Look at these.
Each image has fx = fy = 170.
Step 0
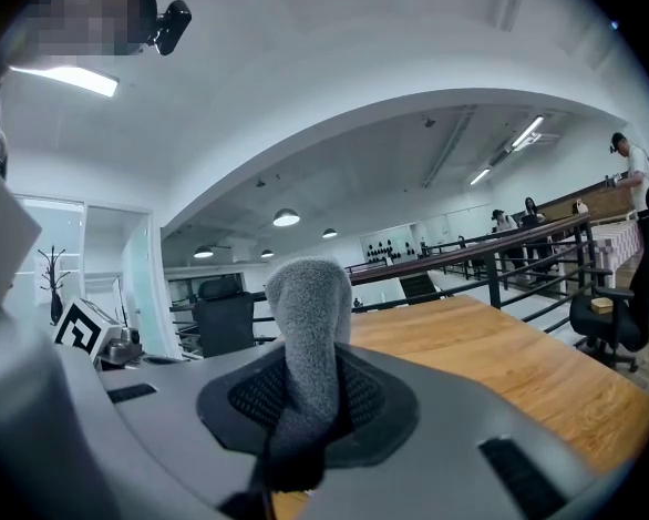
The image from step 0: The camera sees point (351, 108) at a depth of 1.01 m.
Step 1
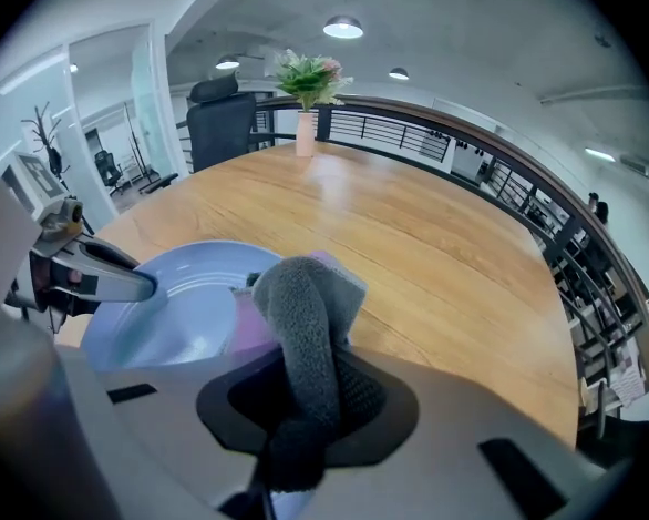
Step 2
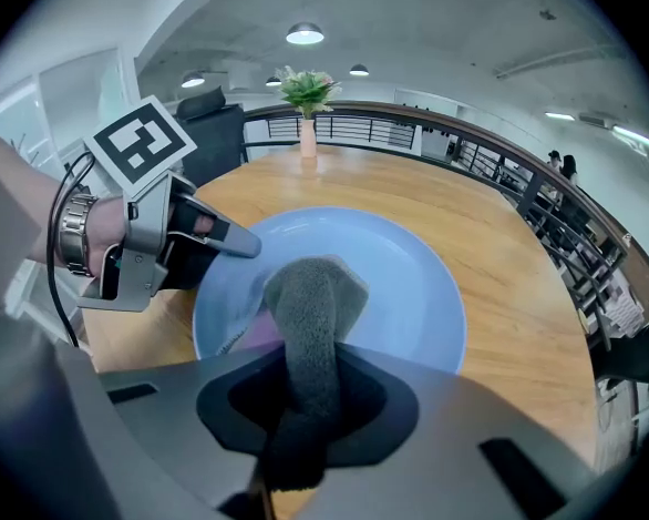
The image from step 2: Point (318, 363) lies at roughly 0.07 m from the camera.
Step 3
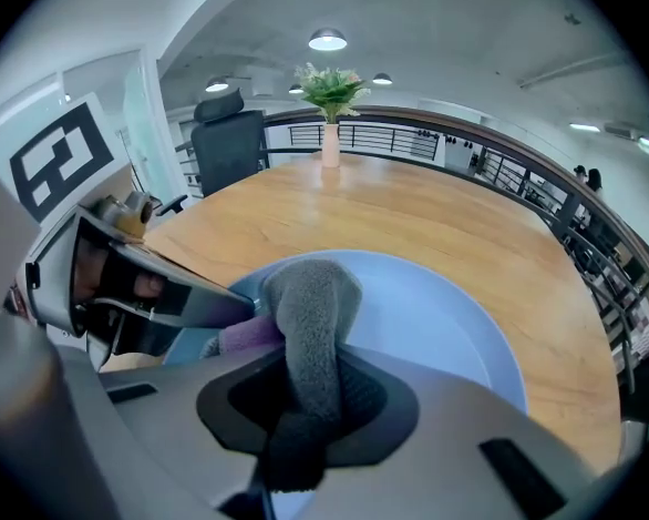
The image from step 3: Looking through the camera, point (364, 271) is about 0.15 m away.
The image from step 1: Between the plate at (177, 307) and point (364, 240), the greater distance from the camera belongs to point (364, 240).
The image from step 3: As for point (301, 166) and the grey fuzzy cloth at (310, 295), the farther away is point (301, 166).
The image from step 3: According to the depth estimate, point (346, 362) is 0.08 m from the camera.
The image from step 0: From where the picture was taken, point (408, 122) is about 2.36 m away.
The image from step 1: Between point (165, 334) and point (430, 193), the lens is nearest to point (165, 334).
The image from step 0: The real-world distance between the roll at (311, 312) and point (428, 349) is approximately 0.53 m.
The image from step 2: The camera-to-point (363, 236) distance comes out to 0.22 m.
